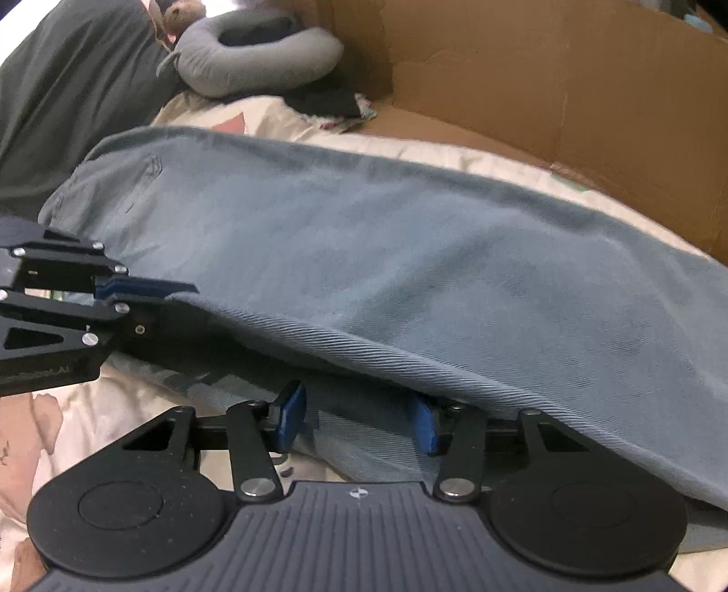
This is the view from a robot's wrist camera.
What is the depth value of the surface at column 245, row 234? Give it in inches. Seen from the camera, the surface at column 245, row 234 lies at a depth of 9.7 in.
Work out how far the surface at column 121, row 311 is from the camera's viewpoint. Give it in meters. Looking through the camera, the surface at column 121, row 311 is about 0.121 m away.
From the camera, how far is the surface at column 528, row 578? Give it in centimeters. Looking through the camera, the surface at column 528, row 578 is about 3.3 cm away.
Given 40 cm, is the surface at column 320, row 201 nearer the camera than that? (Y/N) Y
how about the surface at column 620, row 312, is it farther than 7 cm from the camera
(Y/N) Y
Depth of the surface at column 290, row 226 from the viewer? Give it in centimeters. In this image, the depth of the surface at column 290, row 226 is roughly 24.5 cm.
